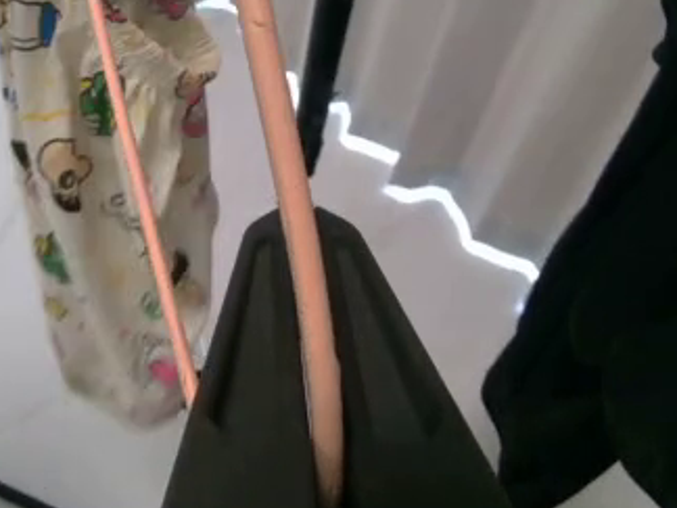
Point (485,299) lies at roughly 4.7 feet from the camera.
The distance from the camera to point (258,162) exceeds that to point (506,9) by 0.9 feet.
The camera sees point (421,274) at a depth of 4.8 feet.
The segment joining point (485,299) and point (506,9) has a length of 1.8 feet.
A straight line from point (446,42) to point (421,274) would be 1.5 feet long.
